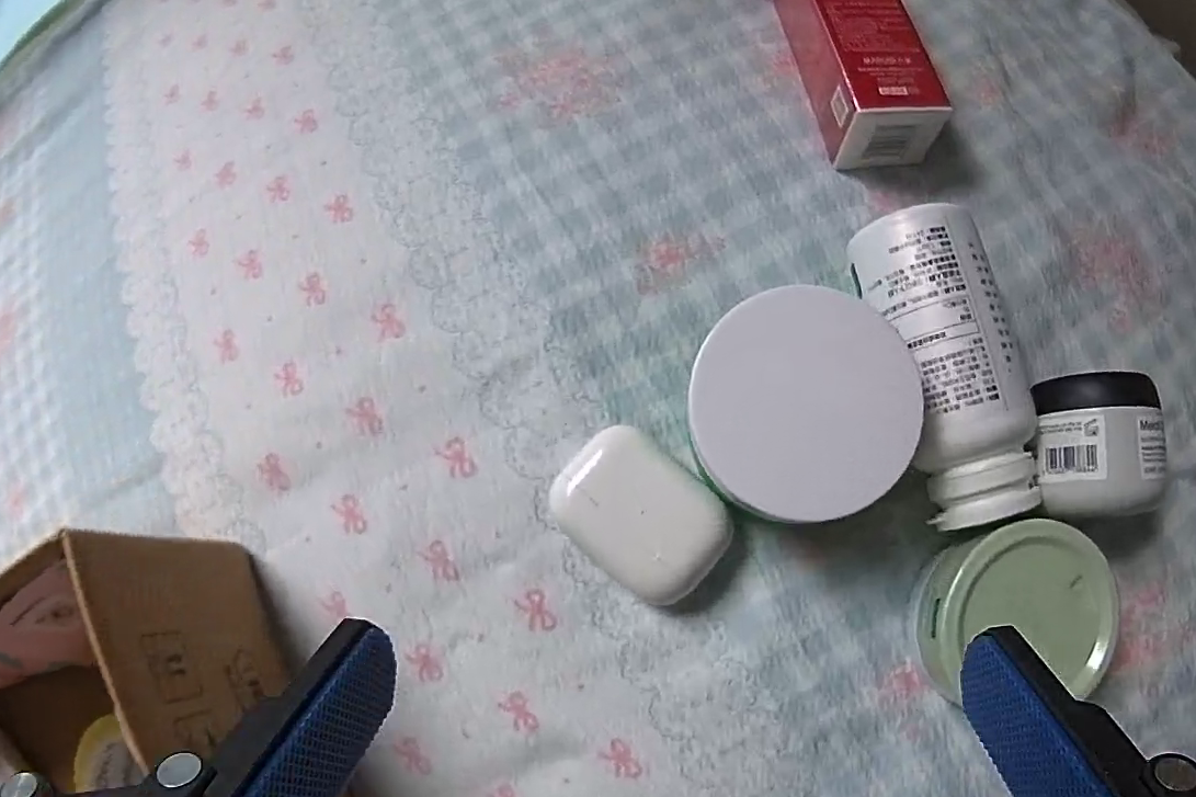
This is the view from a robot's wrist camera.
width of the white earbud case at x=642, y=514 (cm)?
approx. 5.9 cm
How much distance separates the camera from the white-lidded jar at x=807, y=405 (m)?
approx. 0.190 m
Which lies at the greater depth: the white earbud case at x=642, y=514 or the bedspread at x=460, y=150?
the bedspread
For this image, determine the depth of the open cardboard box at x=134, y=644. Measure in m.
approx. 0.140 m
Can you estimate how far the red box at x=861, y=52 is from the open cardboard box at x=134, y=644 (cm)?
approx. 32.2 cm
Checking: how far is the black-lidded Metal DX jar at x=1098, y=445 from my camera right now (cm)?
approx. 19.4 cm
